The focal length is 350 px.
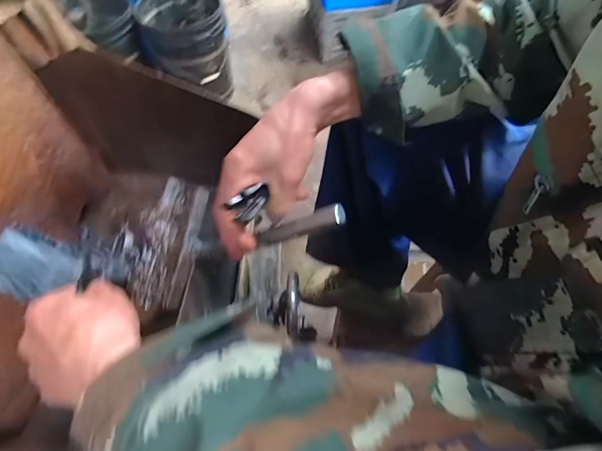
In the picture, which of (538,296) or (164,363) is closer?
(164,363)

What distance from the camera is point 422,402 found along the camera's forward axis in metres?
0.209

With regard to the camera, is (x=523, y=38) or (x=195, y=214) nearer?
(x=523, y=38)

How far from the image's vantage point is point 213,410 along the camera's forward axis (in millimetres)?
184

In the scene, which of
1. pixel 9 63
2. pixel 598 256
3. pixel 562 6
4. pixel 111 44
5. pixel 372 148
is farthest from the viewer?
pixel 111 44

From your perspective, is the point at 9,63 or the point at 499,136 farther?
the point at 9,63

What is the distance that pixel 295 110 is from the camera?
0.305 meters

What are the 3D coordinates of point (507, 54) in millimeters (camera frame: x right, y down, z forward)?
(185, -154, 315)

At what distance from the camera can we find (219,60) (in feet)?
5.271

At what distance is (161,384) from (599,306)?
261mm

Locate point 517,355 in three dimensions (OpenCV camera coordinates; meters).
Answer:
(0.170, 0.102, 0.275)

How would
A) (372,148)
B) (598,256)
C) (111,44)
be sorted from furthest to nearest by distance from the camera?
(111,44), (372,148), (598,256)

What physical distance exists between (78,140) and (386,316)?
0.629 m

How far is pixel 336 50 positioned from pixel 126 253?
1872 mm

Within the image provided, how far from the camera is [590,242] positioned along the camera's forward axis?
0.654 feet

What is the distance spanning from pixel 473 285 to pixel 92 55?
0.495 metres

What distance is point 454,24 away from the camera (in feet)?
1.067

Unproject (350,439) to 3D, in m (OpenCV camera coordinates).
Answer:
(0.027, 0.117, 0.192)

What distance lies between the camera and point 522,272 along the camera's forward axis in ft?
0.947

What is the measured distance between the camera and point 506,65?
32.1 centimetres

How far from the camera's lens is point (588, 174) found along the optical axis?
0.755ft

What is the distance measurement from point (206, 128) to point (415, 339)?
21.47 inches

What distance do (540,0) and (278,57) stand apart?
1923mm
